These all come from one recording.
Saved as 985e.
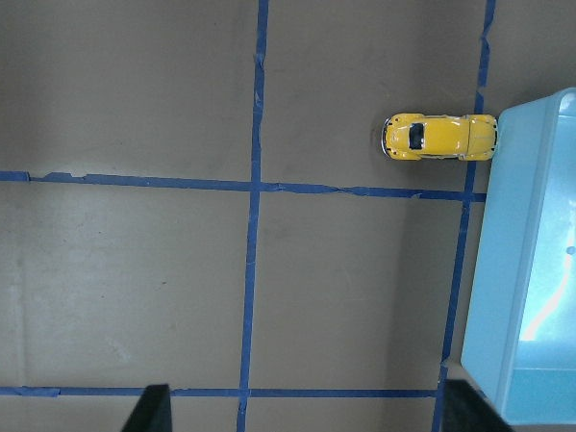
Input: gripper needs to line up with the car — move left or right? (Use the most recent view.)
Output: Right
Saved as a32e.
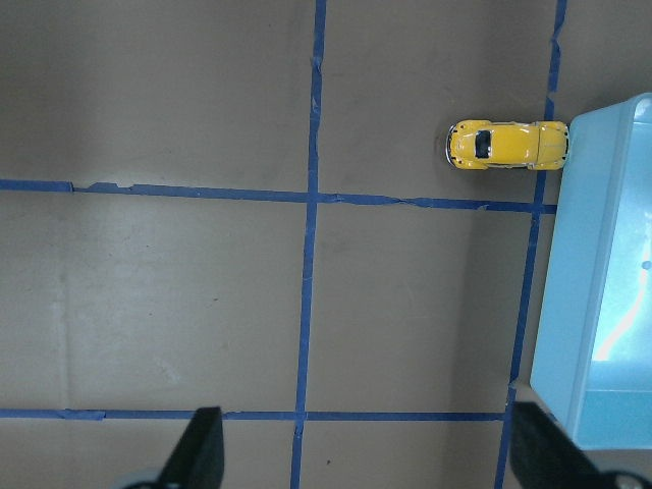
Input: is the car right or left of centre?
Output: Right
